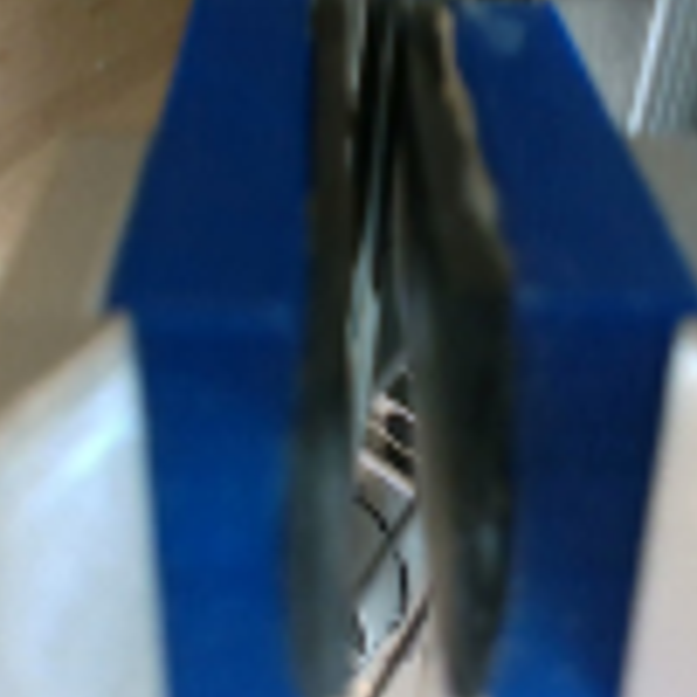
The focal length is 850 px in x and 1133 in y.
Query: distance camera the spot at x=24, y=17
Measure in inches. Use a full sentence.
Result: The spot at x=24, y=17 lies at roughly 6.3 inches from the camera.
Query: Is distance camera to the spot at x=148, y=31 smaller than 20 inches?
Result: Yes
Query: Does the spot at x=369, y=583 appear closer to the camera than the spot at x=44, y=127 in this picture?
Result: No
